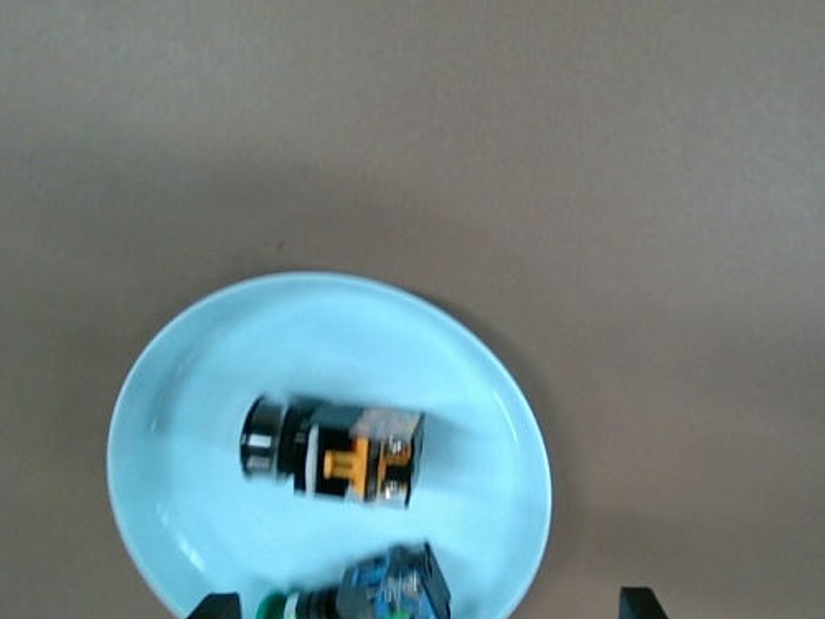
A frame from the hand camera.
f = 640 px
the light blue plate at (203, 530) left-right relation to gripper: Left
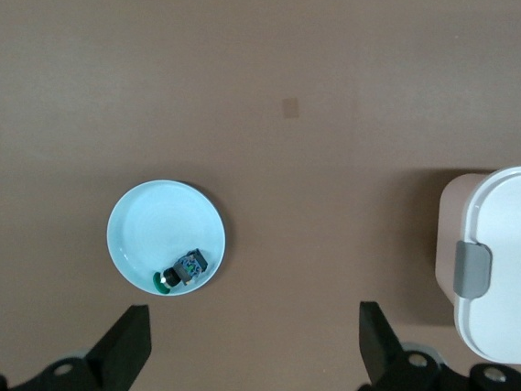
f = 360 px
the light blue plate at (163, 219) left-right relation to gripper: Left
